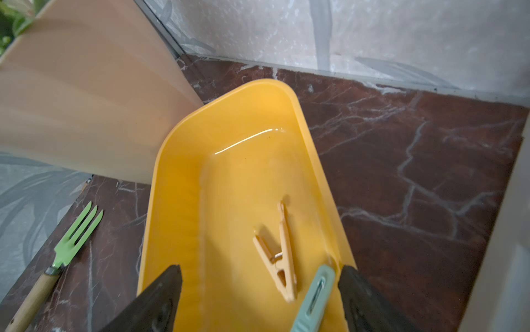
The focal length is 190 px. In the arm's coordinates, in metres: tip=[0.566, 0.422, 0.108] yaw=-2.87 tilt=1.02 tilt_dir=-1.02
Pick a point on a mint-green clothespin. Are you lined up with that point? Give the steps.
Mint-green clothespin: pixel (315, 296)
Spot straight below the gripper: (297, 274)
Error right in the picture ≈ 0.013 m
Error up in the picture ≈ -0.013 m
Picture right, in the arm's axes = (cos(yaw), sin(yaw)) = (cos(-2.87), sin(-2.87)) = (-0.963, -0.268)
Picture up, in the arm's axes = (-sin(yaw), cos(yaw)) = (0.268, -0.963)
Move = error right * picture right + error up * picture up = 0.013 * (-0.963, -0.268) + (-0.013) * (0.268, -0.963) = (-0.016, 0.009) m
Goal = tip + move = (0.566, 0.422) + (-0.016, 0.009) = (0.550, 0.431) m
Length of the move = sqrt((-0.016)^2 + 0.009^2) = 0.018 m
Lined up (within 0.02 m)? 0.018 < 0.02, so yes
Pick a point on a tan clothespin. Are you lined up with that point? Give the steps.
Tan clothespin: pixel (287, 253)
Spot straight below the gripper: (297, 274)
Error right in the picture ≈ -0.006 m
Error up in the picture ≈ 0.015 m
Picture right, in the arm's axes = (cos(yaw), sin(yaw)) = (cos(-2.87), sin(-2.87)) = (-0.963, -0.268)
Picture up, in the arm's axes = (-sin(yaw), cos(yaw)) = (0.268, -0.963)
Move = error right * picture right + error up * picture up = -0.006 * (-0.963, -0.268) + 0.015 * (0.268, -0.963) = (0.010, -0.013) m
Goal = tip + move = (0.566, 0.422) + (0.010, -0.013) = (0.576, 0.409) m
Length of the move = sqrt(0.010^2 + (-0.013)^2) = 0.016 m
Lined up (within 0.02 m)? 0.016 < 0.02, so yes
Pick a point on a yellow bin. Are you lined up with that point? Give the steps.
Yellow bin: pixel (235, 172)
Spot straight below the gripper: (297, 274)
Error right in the picture ≈ -0.069 m
Error up in the picture ≈ 0.104 m
Picture right, in the arm's axes = (cos(yaw), sin(yaw)) = (cos(-2.87), sin(-2.87)) = (-0.963, -0.268)
Picture up, in the arm's axes = (-sin(yaw), cos(yaw)) = (0.268, -0.963)
Move = error right * picture right + error up * picture up = -0.069 * (-0.963, -0.268) + 0.104 * (0.268, -0.963) = (0.094, -0.082) m
Goal = tip + move = (0.566, 0.422) + (0.094, -0.082) = (0.660, 0.340) m
Length of the move = sqrt(0.094^2 + (-0.082)^2) = 0.125 m
Lined up (within 0.02 m)? 0.125 >= 0.02, so no
